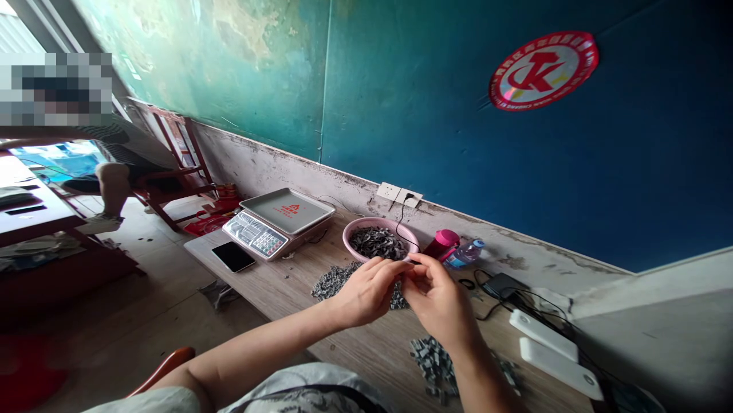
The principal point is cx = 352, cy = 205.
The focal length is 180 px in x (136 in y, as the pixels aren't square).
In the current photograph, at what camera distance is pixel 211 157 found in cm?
152.4

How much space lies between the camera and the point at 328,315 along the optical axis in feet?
0.741

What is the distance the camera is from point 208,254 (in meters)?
0.643

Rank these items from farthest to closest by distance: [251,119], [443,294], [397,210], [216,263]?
[251,119]
[397,210]
[216,263]
[443,294]

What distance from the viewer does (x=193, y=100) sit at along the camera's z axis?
3.523ft

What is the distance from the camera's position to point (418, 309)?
7.94 inches

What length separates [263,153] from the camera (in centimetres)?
108.8

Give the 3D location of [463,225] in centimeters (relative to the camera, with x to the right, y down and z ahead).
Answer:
(41.6, 9.8, 67.7)

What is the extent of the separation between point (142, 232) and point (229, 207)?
84.0 cm

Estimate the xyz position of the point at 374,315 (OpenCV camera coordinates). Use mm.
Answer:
(26, 174, 215)

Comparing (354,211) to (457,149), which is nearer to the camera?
(457,149)

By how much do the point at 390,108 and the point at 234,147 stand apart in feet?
3.707

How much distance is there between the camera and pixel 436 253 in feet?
2.367

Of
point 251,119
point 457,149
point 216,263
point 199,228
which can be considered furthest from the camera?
point 199,228

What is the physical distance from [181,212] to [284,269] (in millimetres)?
1995

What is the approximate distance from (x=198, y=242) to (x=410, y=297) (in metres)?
0.816

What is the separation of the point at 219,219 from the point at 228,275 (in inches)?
37.75

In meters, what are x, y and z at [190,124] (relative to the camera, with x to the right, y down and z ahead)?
(-1.049, -0.691, 1.164)

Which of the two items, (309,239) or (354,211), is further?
(354,211)

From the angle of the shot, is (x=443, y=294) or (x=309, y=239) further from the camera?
(x=309, y=239)

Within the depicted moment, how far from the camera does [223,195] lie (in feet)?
5.498

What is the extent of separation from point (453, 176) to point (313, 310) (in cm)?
60.3

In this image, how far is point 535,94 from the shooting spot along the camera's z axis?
1.261 ft
